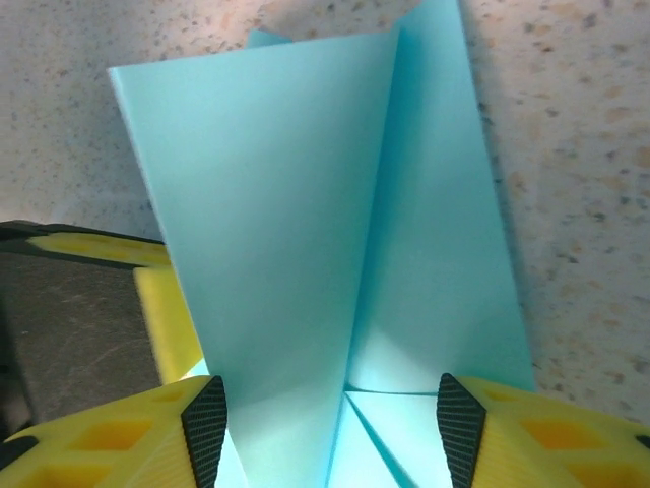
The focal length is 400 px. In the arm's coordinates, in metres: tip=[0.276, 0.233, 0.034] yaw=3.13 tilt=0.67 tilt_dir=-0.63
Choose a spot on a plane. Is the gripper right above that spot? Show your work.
Plane: at (305, 203)
Spot straight below the gripper: (378, 362)
Offset right in the picture ≈ -0.010 m
Offset up in the picture ≈ 0.045 m
Picture right, in the arm's axes = (cos(yaw), sin(yaw)) = (cos(3.13), sin(3.13)) = (-1.000, 0.012)
Picture up, in the arm's axes = (-sin(yaw), cos(yaw)) = (-0.012, -1.000)
Move = offset right · picture right + offset up · picture up = -0.010 · (-1.000, 0.012) + 0.045 · (-0.012, -1.000) = (0.009, -0.045) m
Target = tip + move = (0.276, 0.233) + (0.009, -0.045) = (0.285, 0.188) m
Distance to move = √(0.009² + (-0.045)²) = 0.046 m
Lined up (within 0.02 m)? 0.046 ≥ 0.02, so no
